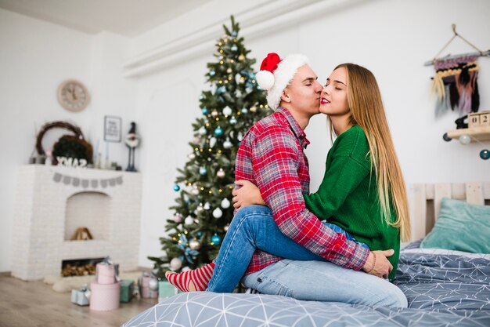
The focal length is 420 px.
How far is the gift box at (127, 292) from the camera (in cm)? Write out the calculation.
Opposite edges: (126, 279), (126, 302)
Physical size ≈ 19.5 cm
Apparent size = 302 - 279 = 23 px
Distance from the camera = focal length × physical size / apparent size = 420 × 19.5 / 23 = 356.1 cm
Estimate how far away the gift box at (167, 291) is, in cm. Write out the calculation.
Opposite edges: (162, 280), (162, 301)
Physical size ≈ 16.6 cm
Apparent size = 301 - 280 = 21 px
Distance from the camera = focal length × physical size / apparent size = 420 × 16.6 / 21 = 332.0 cm
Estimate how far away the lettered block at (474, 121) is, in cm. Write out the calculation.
Opposite edges: (473, 113), (473, 127)
Physical size ≈ 9.8 cm
Apparent size = 127 - 113 = 14 px
Distance from the camera = focal length × physical size / apparent size = 420 × 9.8 / 14 = 294.0 cm
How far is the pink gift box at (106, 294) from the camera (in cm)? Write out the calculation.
Opposite edges: (90, 296), (119, 296)
Physical size ≈ 22.8 cm
Apparent size = 119 - 90 = 29 px
Distance from the camera = focal length × physical size / apparent size = 420 × 22.8 / 29 = 330.2 cm
